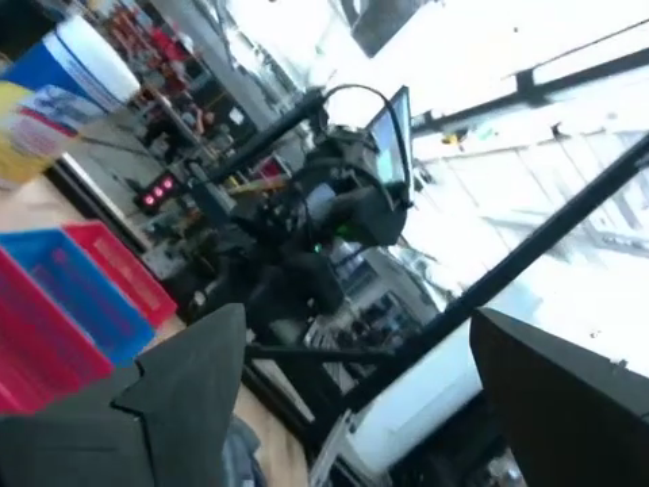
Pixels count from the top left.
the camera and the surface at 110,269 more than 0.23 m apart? Yes.
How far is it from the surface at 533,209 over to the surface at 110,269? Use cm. 394.4 cm.
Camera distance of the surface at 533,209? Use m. 3.836 m.
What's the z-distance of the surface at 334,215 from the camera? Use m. 0.433 m.
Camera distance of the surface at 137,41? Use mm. 3469 mm.
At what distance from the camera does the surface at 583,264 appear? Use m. 3.605 m.
